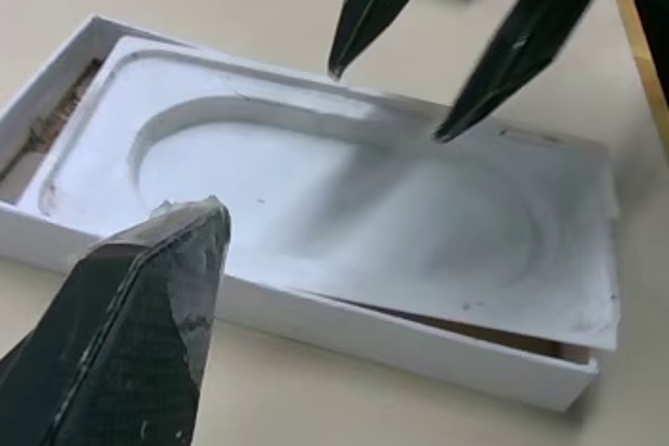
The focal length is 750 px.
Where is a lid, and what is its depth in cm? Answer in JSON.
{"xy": [482, 229], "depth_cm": 23.5}
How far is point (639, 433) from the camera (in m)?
0.21
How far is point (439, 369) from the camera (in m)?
0.20
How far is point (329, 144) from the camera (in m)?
0.25
